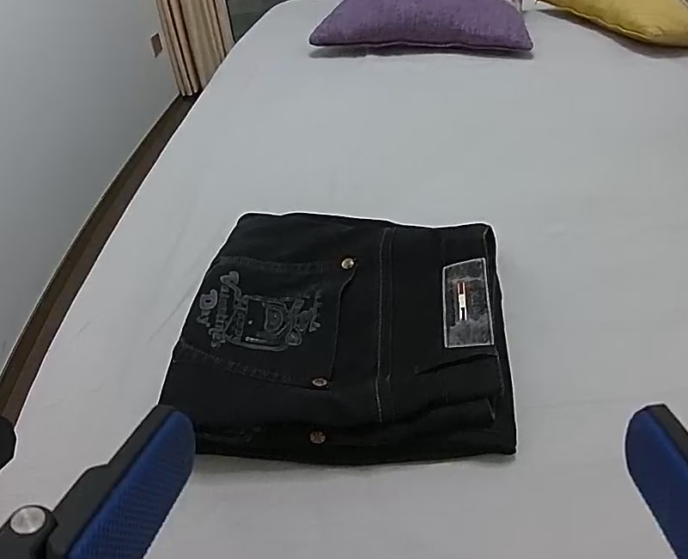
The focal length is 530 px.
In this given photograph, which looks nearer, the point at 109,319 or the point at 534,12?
the point at 109,319

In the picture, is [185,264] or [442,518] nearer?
[442,518]

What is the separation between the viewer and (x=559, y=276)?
0.44m

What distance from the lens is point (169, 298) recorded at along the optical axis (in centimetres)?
48.5

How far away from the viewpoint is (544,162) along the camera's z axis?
22.38 inches

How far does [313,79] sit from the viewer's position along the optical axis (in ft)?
2.77

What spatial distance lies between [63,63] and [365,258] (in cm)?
150.5

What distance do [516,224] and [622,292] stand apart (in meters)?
0.13

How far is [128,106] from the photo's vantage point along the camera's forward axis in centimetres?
185.2

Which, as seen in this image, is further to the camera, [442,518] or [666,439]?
[442,518]

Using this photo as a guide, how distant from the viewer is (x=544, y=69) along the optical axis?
2.555 feet

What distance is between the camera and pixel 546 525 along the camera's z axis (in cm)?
28.4

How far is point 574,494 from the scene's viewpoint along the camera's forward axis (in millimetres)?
295

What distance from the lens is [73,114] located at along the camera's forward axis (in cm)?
151.8

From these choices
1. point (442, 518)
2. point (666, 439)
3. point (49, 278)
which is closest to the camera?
point (666, 439)

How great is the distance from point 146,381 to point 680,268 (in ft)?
1.58

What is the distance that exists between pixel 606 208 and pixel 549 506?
0.33m

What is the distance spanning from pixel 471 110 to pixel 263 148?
0.943 feet

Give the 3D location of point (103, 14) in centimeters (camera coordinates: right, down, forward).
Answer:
(-89.9, -93.0, 160.0)

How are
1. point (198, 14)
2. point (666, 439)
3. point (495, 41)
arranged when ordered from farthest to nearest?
point (198, 14) > point (495, 41) > point (666, 439)

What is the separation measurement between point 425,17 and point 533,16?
35.3 centimetres

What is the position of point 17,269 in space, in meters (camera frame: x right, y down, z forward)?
(-0.928, -0.014, 1.293)

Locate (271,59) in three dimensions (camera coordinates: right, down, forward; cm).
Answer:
(-14.8, -42.2, 95.8)
